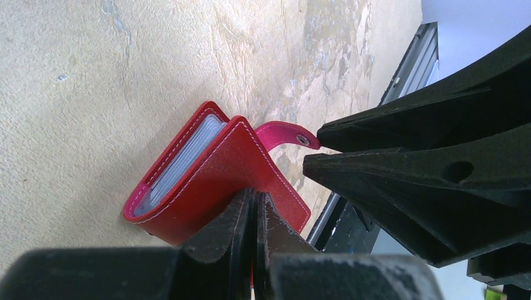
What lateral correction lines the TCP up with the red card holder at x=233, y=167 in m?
Left by 0.011 meters
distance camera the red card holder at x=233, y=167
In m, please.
0.140 meters
